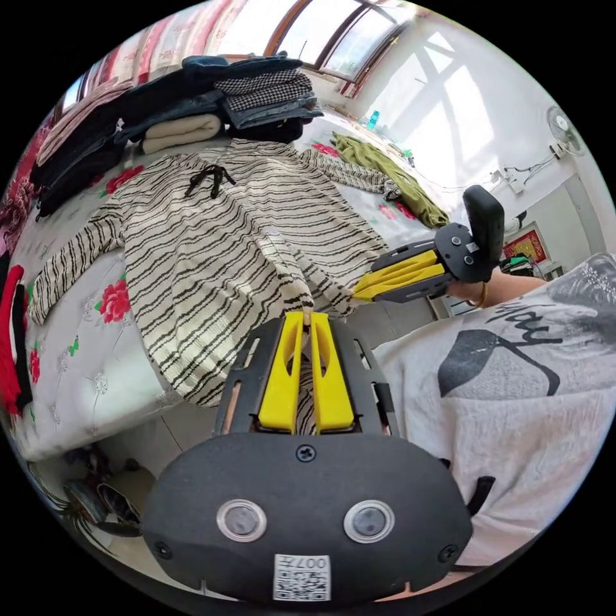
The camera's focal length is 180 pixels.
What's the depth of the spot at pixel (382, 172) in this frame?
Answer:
62.4 cm
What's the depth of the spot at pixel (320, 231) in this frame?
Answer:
36.6 cm
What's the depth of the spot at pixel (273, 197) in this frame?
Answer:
34.4 cm
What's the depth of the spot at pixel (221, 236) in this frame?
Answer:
27.5 cm
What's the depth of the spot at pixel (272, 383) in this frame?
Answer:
7.5 cm
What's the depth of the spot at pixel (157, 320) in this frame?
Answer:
20.4 cm
